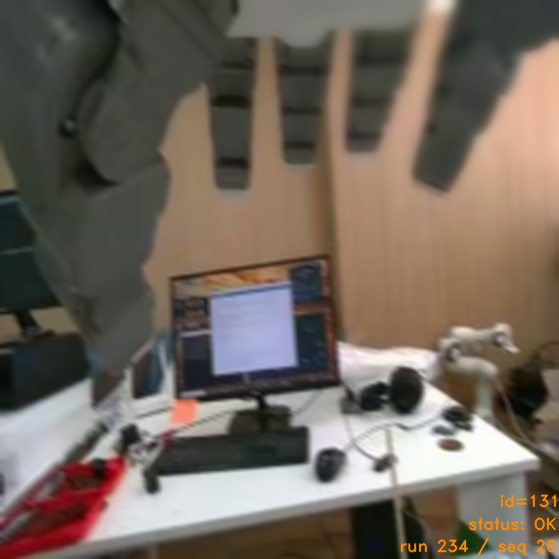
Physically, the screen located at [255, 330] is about 518 millimeters in length.
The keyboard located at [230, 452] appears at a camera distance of 925 millimeters.
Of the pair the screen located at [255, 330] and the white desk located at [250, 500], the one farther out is the screen.
